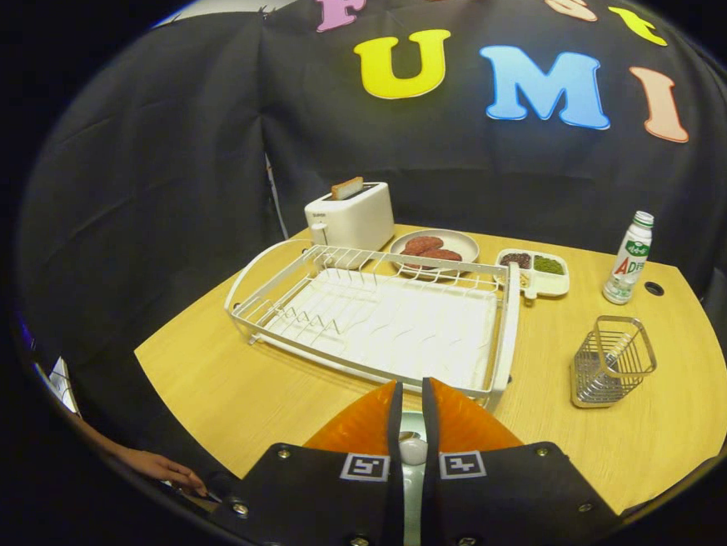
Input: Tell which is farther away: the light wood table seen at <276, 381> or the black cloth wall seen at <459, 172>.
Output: black cloth wall
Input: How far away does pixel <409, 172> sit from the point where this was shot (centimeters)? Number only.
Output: 76.1
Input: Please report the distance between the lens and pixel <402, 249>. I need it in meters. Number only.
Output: 0.633
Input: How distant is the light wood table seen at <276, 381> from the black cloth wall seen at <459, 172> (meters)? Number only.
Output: 0.721
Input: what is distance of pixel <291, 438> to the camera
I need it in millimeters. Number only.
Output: 256
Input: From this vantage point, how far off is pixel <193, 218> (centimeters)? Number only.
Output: 75.0
